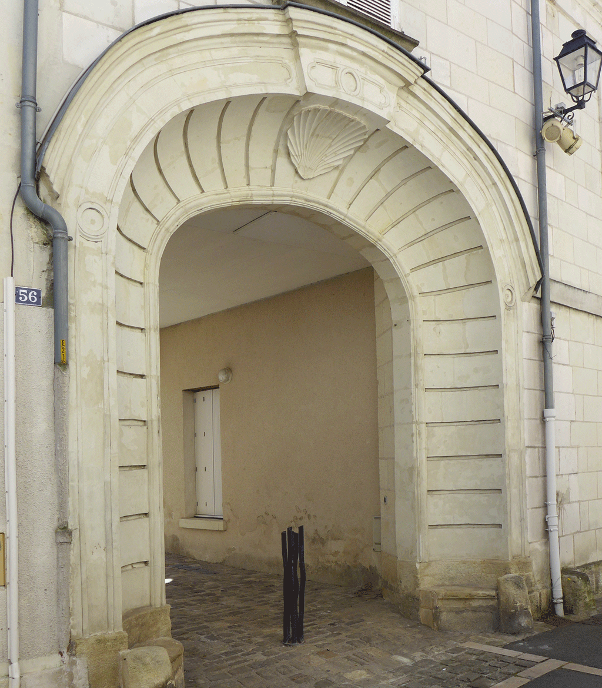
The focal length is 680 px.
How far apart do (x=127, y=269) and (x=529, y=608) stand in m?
4.00

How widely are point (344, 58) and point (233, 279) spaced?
3530 millimetres

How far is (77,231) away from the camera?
3508 mm

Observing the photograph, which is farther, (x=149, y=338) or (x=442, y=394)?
(x=442, y=394)

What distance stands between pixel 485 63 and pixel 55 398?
461 cm

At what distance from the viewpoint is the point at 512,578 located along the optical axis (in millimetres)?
5254

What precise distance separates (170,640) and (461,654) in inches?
80.9

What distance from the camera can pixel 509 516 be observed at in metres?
5.43

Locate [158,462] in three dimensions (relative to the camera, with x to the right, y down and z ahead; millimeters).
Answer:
(-834, 695, 3986)

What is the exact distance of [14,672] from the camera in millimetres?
3047

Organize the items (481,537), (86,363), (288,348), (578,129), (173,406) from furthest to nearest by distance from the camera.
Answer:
(173,406) > (288,348) > (578,129) > (481,537) > (86,363)

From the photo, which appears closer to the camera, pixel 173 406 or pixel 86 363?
pixel 86 363

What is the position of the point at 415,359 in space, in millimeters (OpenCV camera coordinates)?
(948, 126, 5617)

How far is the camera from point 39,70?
3.52 m

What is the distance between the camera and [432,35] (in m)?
5.48

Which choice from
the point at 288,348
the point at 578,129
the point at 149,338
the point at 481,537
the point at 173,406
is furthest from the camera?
the point at 173,406

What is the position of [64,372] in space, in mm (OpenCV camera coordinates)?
(-1169, 143, 3373)

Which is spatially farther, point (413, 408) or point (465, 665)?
point (413, 408)

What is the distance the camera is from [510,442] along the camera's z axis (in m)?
5.50

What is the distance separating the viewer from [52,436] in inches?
131

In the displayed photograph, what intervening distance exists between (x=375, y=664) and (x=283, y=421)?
3.94 metres

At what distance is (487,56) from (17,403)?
4.84 m

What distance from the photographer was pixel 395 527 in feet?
18.6
